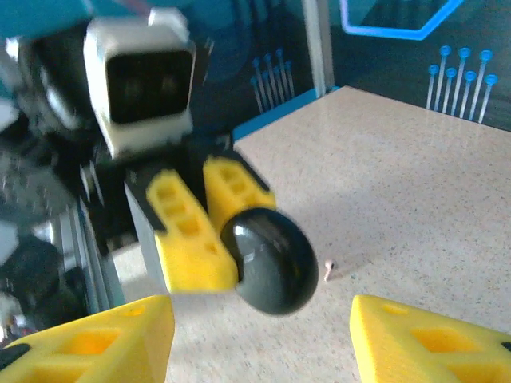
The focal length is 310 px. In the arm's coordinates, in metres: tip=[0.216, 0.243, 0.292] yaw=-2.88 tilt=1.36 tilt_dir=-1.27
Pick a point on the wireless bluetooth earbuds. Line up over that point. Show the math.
Wireless bluetooth earbuds: pixel (329, 270)
Going straight down, the gripper lands: below the image
Error right in the image ~ 0.041 m
Error up in the image ~ 0.214 m
Image right, in the arm's axes = (cos(yaw), sin(yaw)) = (cos(-2.88), sin(-2.88)) = (-0.966, -0.259)
Image up, in the arm's axes = (-sin(yaw), cos(yaw)) = (0.259, -0.966)
Move = error right * image right + error up * image up = 0.041 * (-0.966, -0.259) + 0.214 * (0.259, -0.966) = (0.016, -0.217) m
Target = tip + move = (0.216, 0.243) + (0.016, -0.217) = (0.232, 0.026) m
Length of the move = sqrt(0.016**2 + (-0.217)**2) = 0.218 m
Lined up before the move (within 0.02 m)? 0.218 >= 0.02, so no
